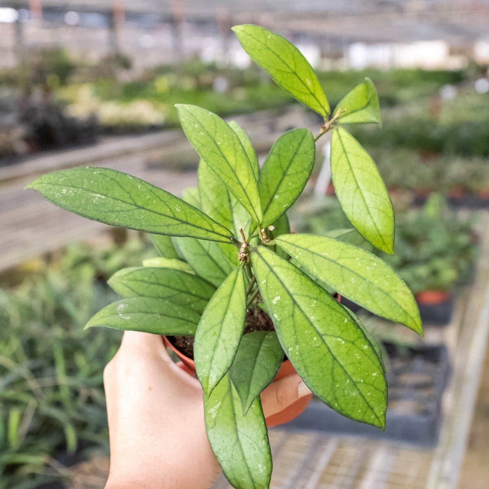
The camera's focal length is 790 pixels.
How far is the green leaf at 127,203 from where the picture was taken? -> 0.37 m
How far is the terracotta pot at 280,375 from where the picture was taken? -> 0.44 m
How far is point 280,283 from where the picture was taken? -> 0.37 m
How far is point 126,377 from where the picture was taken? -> 0.44 m
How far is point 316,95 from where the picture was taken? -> 0.41 m
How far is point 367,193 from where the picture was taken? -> 0.40 m
